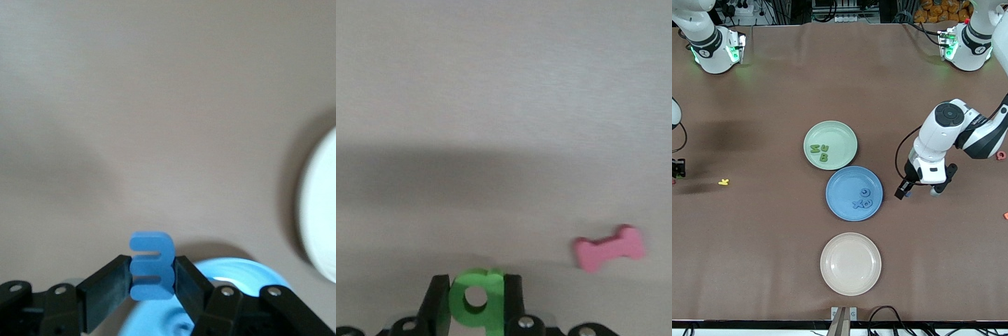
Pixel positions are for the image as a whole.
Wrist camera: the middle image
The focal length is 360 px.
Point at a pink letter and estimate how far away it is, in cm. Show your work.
Pixel: (609, 250)
Edge pixels: (574, 258), (642, 238)
Span in the image = sqrt((642 - 574)^2 + (258 - 238)^2) = 71 px
Actual span ≈ 3.6 cm
Distance from the camera = focal length * actual span / span in the image = 360 * 3.6 / 71 = 18.3 cm
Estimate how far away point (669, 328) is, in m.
0.19
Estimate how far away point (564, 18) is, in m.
0.17
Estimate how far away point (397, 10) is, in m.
0.18
